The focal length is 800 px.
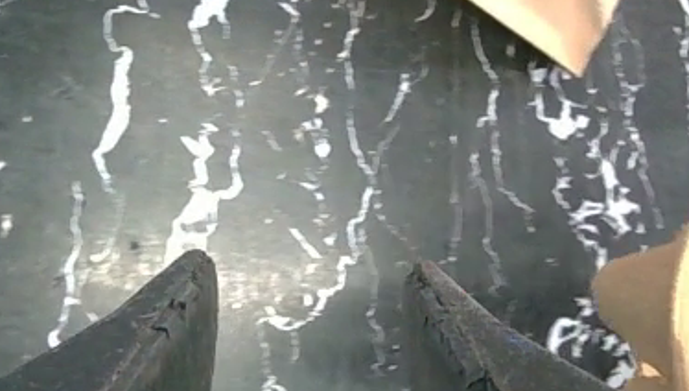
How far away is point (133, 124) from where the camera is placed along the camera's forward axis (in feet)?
1.11

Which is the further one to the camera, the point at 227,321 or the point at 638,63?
the point at 638,63

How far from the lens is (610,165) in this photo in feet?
1.39

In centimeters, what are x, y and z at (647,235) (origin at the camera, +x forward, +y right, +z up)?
(42.4, 15.9, -2.1)

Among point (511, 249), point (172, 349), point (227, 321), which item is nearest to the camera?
point (172, 349)

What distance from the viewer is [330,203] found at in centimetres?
36.3

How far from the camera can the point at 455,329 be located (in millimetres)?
105

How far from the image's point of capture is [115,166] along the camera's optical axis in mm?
332

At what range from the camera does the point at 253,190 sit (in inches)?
13.84

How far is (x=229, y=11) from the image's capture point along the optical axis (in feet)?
1.20

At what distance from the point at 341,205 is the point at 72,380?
281 millimetres

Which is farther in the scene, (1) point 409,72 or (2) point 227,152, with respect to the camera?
(1) point 409,72

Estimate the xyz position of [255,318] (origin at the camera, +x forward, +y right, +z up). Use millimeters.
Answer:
(339, -38, -52)

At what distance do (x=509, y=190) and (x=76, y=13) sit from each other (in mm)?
220

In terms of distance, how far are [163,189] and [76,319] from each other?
64 millimetres

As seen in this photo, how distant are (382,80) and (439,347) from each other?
29.2 centimetres

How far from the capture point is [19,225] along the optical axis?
0.31 meters

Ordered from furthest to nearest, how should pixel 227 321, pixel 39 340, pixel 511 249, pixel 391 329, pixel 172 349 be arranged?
pixel 511 249 > pixel 391 329 > pixel 227 321 > pixel 39 340 > pixel 172 349

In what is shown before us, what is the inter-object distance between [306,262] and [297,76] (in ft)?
0.28

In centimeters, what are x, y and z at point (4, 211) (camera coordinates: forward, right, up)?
(31.2, -13.5, -0.6)

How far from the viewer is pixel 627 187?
1.398ft

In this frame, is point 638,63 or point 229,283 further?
point 638,63

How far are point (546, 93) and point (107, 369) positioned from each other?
0.36 m
